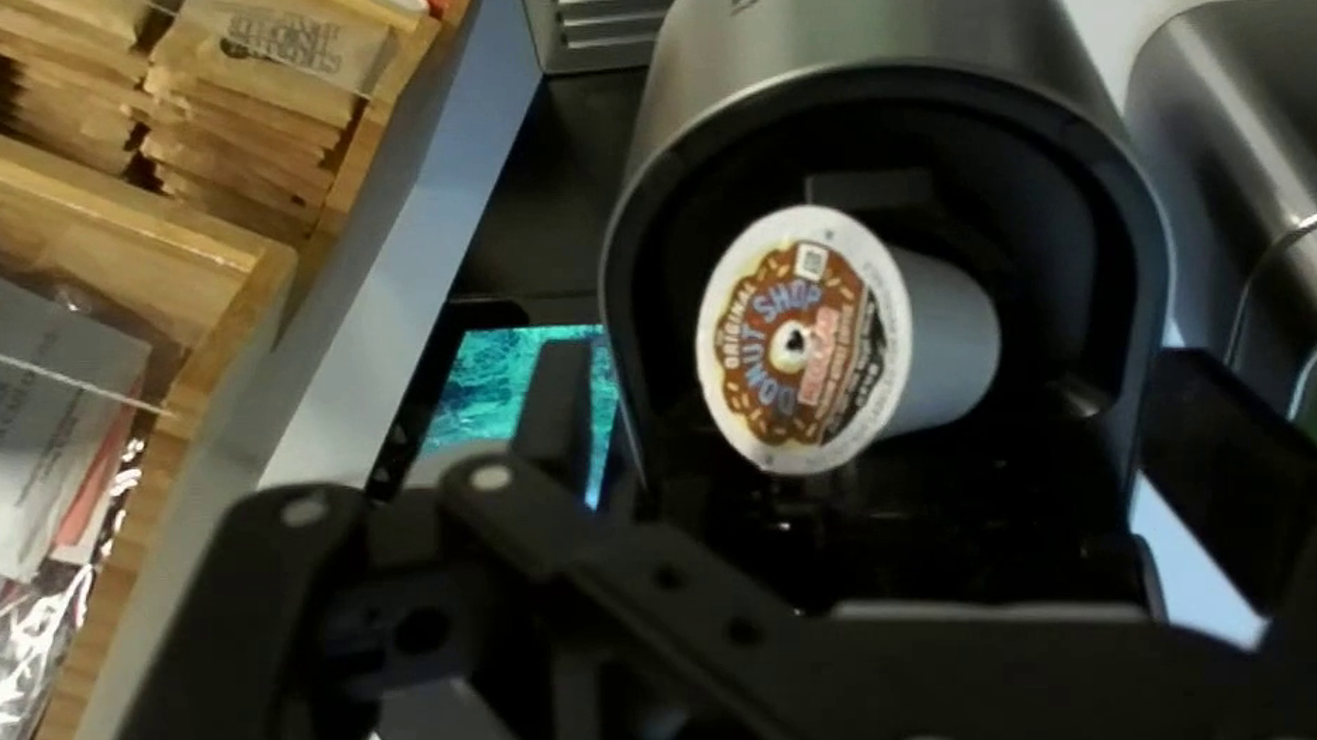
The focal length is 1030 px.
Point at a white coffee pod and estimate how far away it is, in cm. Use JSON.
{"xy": [849, 333], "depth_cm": 19.2}
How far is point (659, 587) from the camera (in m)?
0.090
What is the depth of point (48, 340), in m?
0.254
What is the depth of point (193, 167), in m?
0.355
